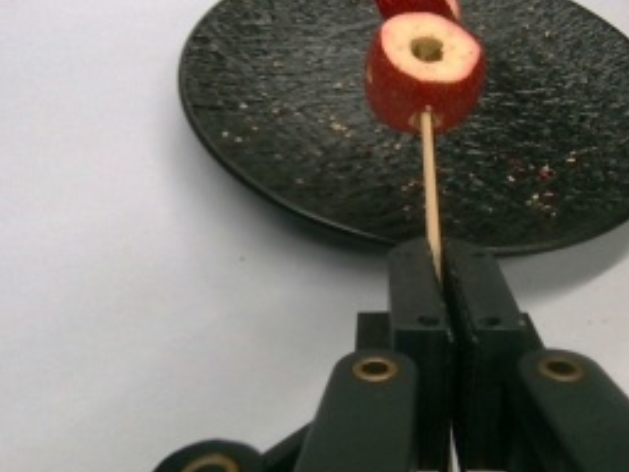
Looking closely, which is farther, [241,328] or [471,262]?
[241,328]

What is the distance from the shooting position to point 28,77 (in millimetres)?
255

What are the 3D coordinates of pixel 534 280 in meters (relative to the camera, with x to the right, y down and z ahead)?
(0.078, 0.016, 0.181)

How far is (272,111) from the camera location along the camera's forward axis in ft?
0.72

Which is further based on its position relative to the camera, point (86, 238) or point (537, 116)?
point (537, 116)

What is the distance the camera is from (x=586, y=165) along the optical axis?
19.8 cm

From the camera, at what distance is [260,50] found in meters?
0.24

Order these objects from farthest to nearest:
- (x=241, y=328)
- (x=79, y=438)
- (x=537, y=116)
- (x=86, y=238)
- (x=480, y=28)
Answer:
(x=480, y=28), (x=537, y=116), (x=86, y=238), (x=241, y=328), (x=79, y=438)

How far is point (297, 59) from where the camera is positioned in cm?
24.5

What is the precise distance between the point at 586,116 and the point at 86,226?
20.5cm

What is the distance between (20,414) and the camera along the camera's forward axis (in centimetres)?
15.4

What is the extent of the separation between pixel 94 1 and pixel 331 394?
0.30 m

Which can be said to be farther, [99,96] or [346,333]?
[99,96]

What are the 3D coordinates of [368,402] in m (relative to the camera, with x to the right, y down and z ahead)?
(0.007, 0.020, 0.064)

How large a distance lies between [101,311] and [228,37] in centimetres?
13.2

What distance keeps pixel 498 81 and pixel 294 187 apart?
124mm

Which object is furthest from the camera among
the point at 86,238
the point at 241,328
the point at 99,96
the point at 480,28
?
the point at 480,28

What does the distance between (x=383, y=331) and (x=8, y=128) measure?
20.6 centimetres

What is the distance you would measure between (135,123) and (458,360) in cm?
19.4

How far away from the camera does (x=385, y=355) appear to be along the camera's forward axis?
0.07 m

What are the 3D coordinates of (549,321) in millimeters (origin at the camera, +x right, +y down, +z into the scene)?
(79, 29, 170)

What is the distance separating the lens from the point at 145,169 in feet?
0.71

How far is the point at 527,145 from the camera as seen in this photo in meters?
0.21
